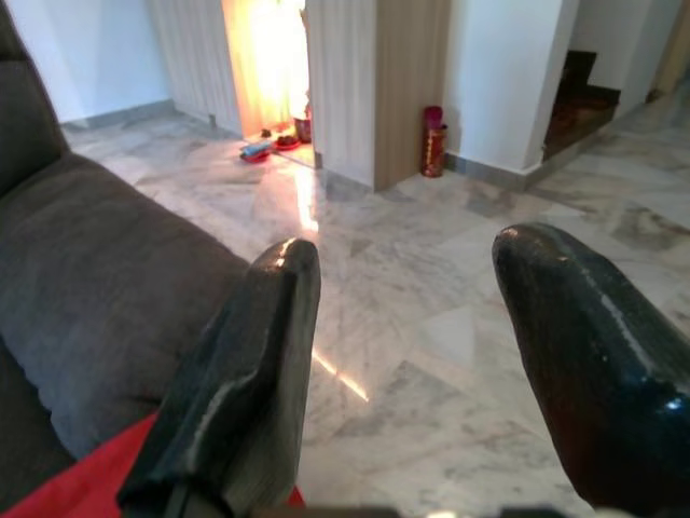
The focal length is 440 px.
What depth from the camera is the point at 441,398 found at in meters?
1.034

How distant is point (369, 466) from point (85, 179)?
79.0 centimetres

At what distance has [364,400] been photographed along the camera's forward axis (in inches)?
40.63

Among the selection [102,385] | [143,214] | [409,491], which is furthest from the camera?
[409,491]

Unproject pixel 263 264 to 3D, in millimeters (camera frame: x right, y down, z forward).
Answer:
(-15, 2, 78)

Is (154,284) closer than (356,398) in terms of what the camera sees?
Yes

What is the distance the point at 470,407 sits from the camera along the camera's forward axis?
101.0 centimetres

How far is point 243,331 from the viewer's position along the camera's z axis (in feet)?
0.207

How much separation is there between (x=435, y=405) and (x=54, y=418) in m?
0.778

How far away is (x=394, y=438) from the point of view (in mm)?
949

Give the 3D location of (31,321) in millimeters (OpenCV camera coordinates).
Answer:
(-391, 86, 536)

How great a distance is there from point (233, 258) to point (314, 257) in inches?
19.48

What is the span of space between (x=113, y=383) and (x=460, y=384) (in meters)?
0.836

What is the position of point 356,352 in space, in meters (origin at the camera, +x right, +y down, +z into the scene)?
(0.028, 0.269, 1.162)

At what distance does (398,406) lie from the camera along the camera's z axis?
101.6cm

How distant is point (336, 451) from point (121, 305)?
619 mm

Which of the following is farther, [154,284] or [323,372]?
[323,372]

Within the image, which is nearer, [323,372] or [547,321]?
[547,321]

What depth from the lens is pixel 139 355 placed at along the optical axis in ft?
1.478

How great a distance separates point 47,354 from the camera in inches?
19.36

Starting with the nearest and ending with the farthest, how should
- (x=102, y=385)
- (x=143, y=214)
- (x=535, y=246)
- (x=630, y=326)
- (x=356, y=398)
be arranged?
(x=630, y=326), (x=535, y=246), (x=102, y=385), (x=143, y=214), (x=356, y=398)

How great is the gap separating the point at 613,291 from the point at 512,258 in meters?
0.025

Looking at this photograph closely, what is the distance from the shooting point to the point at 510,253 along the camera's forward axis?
9.2 centimetres
